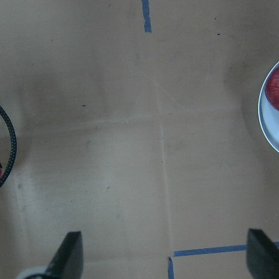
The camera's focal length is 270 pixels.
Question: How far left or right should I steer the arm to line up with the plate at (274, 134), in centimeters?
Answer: Close to 19.5 cm right.

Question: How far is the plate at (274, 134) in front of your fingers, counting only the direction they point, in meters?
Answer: 0.278 m more.

